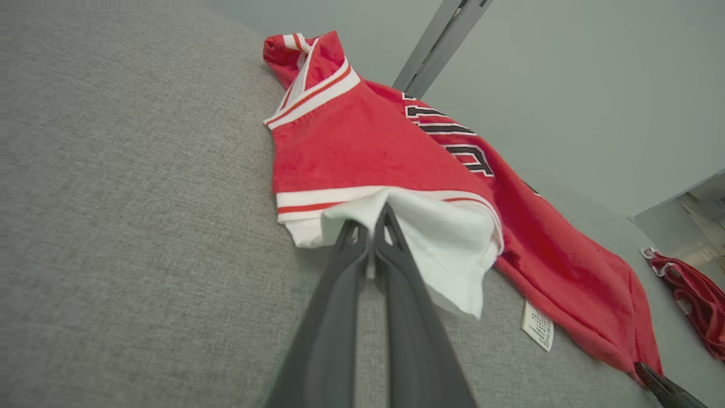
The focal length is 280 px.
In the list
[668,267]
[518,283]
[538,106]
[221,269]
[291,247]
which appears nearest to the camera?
[221,269]

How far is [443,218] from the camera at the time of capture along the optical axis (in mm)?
134

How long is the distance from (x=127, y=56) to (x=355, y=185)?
0.179 meters

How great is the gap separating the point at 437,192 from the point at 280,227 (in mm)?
95

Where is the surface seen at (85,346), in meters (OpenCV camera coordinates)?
(-0.102, 0.056, 0.093)

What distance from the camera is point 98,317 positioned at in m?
0.099

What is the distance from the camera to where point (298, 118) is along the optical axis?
0.189m

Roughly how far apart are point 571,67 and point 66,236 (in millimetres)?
786

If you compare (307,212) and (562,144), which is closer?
(307,212)

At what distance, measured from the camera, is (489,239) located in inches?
6.19

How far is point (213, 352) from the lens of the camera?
110 millimetres

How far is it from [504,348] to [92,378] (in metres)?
0.208

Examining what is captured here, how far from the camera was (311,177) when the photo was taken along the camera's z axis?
16.6 cm

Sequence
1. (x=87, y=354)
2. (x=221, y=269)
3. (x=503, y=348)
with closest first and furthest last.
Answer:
(x=87, y=354) → (x=221, y=269) → (x=503, y=348)

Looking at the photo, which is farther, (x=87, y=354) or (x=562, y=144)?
(x=562, y=144)

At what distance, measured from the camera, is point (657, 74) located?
0.571 meters

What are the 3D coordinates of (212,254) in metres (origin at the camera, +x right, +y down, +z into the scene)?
(-0.073, 0.029, 0.130)

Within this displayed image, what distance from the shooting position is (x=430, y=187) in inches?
6.74

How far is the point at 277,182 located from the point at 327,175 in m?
0.029

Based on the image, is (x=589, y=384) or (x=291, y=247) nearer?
(x=291, y=247)

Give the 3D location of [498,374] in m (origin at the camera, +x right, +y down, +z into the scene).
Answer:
(0.081, 0.108, 0.161)

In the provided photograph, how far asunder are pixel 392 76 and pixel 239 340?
592 millimetres

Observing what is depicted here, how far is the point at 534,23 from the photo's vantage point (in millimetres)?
513
